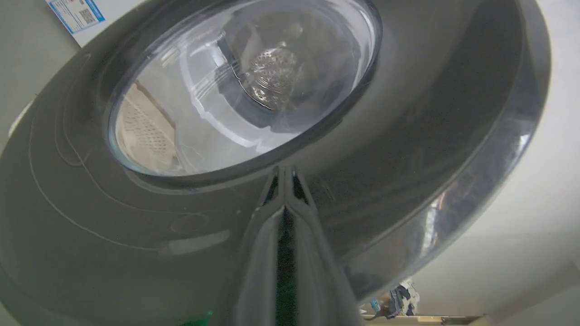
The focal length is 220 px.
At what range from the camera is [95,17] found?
47.6 centimetres

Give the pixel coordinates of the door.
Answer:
[408,136]

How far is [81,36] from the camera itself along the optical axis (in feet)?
1.649

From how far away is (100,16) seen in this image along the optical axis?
47.4 centimetres

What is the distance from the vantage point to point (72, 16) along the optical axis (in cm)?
47.6
